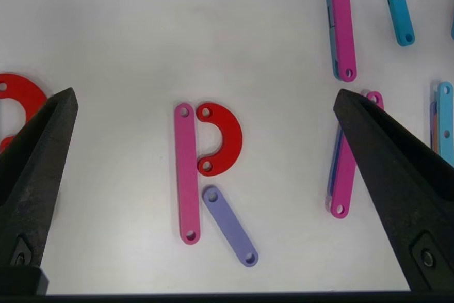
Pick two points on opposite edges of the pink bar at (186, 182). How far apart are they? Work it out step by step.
Real span ~ 13.1 cm
Edge pixels: (183, 103), (190, 244)
Span in pixels = sqrt((190 - 183)**2 + (244 - 103)**2) = 141 px
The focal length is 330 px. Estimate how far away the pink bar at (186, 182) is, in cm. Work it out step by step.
Depth = focal length * real span / span in pixels = 330 * 13.1 / 141 = 30.7 cm
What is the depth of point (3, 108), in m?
0.28
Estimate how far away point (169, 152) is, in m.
0.31
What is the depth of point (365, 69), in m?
0.37
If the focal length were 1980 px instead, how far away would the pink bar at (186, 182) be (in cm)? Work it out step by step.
Depth = focal length * real span / span in pixels = 1980 * 13.1 / 141 = 184.0 cm
